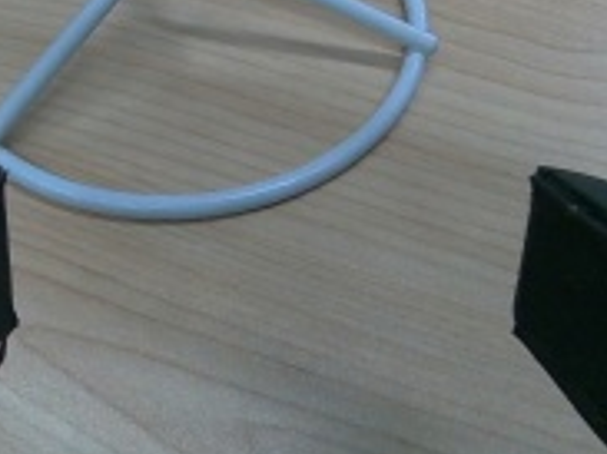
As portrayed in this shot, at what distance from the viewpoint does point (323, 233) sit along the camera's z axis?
161 mm

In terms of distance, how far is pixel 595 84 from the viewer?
0.627ft

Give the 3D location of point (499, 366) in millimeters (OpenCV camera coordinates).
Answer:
(37, 26, 148)

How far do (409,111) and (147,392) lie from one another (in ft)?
0.305

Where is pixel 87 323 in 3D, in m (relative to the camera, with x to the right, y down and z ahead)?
(-0.044, 0.020, 0.144)

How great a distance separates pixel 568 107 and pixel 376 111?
0.158ft

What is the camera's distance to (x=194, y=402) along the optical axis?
138mm

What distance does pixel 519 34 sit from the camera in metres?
0.199

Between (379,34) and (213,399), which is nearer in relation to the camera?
(213,399)

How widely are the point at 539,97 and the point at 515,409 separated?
8.1 centimetres

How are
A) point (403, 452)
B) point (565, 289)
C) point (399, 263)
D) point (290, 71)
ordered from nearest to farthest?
point (565, 289), point (403, 452), point (399, 263), point (290, 71)

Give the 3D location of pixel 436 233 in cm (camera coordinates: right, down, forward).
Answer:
(2.8, 0.1, 16.3)

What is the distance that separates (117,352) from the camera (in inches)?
5.59

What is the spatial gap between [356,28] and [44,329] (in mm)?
113

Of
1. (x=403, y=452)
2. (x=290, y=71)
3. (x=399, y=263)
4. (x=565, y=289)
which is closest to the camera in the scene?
(x=565, y=289)

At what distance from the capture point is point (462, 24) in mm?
200

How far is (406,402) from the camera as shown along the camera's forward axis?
0.143 m

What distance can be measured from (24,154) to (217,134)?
47 mm

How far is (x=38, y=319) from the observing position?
0.144 m

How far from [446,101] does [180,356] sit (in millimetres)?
92

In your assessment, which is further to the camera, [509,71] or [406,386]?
[509,71]

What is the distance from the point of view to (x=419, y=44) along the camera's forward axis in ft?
0.609

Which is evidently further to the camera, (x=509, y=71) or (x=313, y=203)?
(x=509, y=71)
